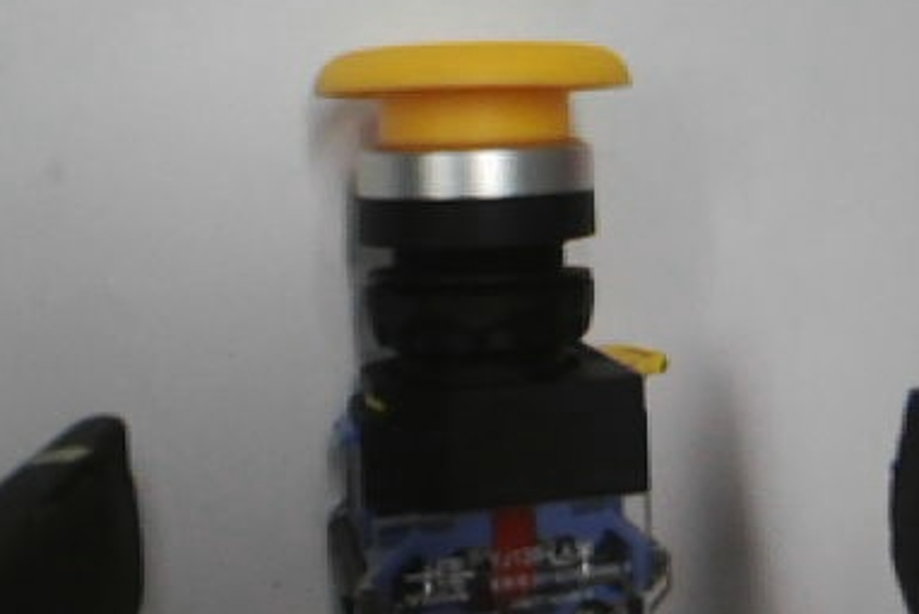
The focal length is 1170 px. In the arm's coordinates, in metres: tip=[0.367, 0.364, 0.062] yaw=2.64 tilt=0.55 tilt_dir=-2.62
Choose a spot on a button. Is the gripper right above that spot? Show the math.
Button: pixel (489, 420)
Going straight down, the gripper lands at: (519, 487)
Error right in the image ≈ -0.002 m
Error up in the image ≈ 0.007 m
Image right, in the arm's axes = (cos(yaw), sin(yaw)) = (cos(2.64), sin(2.64)) = (-0.877, 0.481)
Image up, in the arm's axes = (-sin(yaw), cos(yaw)) = (-0.481, -0.877)
Move = error right * image right + error up * image up = -0.002 * (-0.877, 0.481) + 0.007 * (-0.481, -0.877) = (-0.002, -0.007) m
Target = tip + move = (0.367, 0.364) + (-0.002, -0.007) = (0.365, 0.357) m
Distance to move = sqrt((-0.002)^2 + (-0.007)^2) = 0.007 m
Lined up (within 0.02 m)? 0.007 < 0.02, so yes
